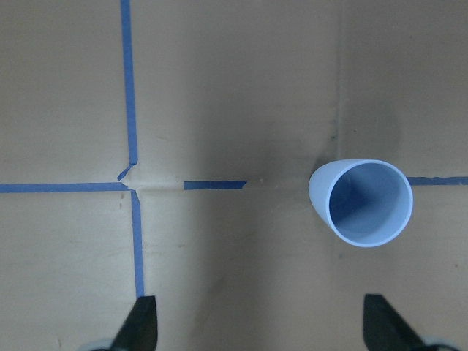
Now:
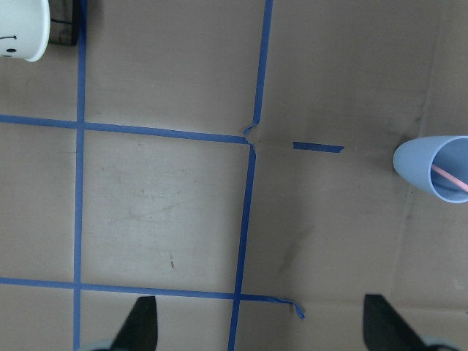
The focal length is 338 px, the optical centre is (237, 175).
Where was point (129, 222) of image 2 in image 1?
out of view
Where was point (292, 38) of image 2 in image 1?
[162, 58]
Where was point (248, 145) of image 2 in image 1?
[128, 191]
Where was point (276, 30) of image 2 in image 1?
[140, 50]
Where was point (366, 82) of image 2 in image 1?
[262, 101]
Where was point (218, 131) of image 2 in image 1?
[88, 179]
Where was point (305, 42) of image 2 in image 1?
[178, 61]
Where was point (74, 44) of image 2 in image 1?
out of view
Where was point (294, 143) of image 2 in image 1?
[184, 183]
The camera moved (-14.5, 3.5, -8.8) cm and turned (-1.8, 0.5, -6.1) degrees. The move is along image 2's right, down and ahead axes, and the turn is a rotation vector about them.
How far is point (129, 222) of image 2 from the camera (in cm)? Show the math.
Same point in image 1: out of view, so can't triangulate
Depth by eye ~ 49.0 cm
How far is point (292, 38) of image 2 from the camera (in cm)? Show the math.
Same point in image 1: (162, 58)
Lens distortion: small
Without the rotation = (162, 58) rotated by (1.8, -0.5, 6.1) degrees = (172, 38)
Disparity in x = 172 - 292 = -120 px
Pixels from centre = 172 - 237 = -65 px
Depth = (focal length * move right - pixels from centre * move ahead) / disparity = (338 * (-14.5) - (-65) * (-8.8)) / (-120) = (-4901 - 572) / (-120) = -5473 / (-120) = 45.6 cm
